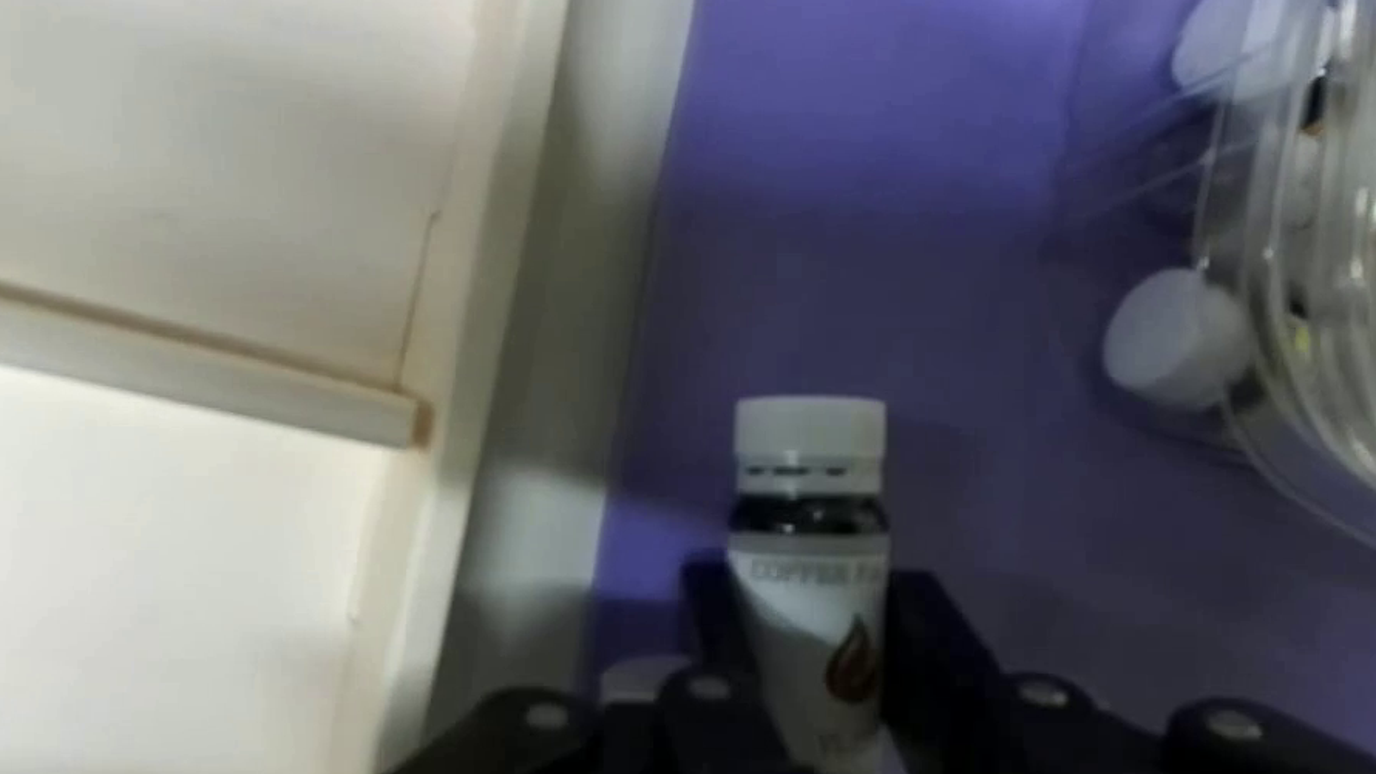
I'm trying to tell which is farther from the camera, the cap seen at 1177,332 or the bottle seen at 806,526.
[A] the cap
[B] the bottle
A
